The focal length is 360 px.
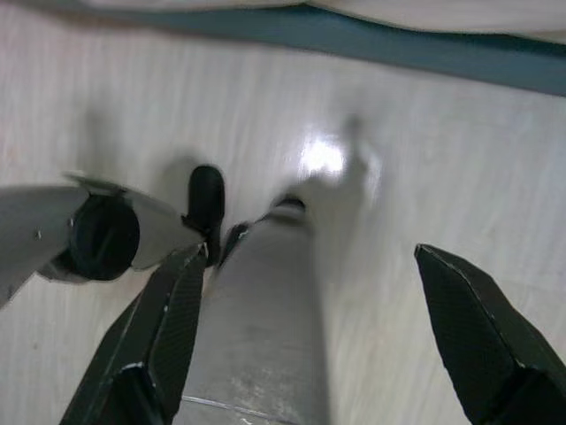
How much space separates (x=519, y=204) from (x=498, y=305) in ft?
1.988

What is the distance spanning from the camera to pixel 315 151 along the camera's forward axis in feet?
1.962

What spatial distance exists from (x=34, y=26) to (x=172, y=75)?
10.67 inches

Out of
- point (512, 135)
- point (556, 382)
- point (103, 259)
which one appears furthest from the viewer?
point (512, 135)

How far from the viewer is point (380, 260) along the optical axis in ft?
2.035

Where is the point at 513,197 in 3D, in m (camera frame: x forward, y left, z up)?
(0.580, -0.379, 0.021)

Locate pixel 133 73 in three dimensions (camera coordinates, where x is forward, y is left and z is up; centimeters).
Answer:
(60.9, 25.5, 23.5)

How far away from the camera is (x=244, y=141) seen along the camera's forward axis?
60.9cm

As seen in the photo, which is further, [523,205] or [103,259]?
[523,205]

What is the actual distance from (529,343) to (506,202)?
0.606 m

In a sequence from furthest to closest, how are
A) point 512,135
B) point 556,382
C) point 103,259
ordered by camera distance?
point 512,135 > point 103,259 > point 556,382

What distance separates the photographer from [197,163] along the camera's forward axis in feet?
2.032

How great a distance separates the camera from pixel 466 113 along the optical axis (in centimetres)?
57.2

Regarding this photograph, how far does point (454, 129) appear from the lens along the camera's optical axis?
0.580m

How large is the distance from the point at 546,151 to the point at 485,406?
63.8 cm

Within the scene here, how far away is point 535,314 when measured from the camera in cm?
59.6

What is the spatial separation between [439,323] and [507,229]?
590mm

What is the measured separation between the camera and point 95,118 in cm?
62.8

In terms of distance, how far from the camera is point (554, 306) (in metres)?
0.591

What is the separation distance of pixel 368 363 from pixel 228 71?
56.9 cm

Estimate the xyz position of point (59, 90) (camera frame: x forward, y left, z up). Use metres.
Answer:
(0.631, 0.397, 0.212)

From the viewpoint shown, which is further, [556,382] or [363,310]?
[363,310]
